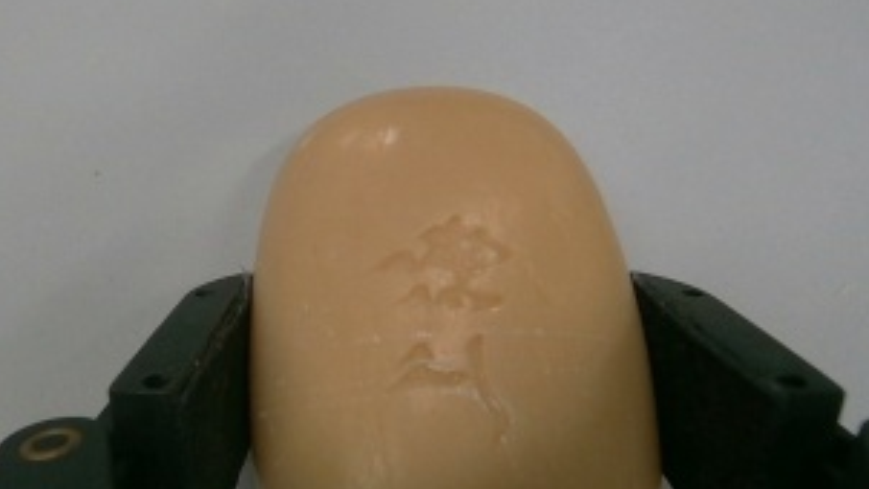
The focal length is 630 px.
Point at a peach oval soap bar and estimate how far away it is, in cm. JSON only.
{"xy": [456, 435], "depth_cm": 6.9}
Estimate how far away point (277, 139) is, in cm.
12.5
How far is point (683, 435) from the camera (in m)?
0.079
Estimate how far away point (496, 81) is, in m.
0.129
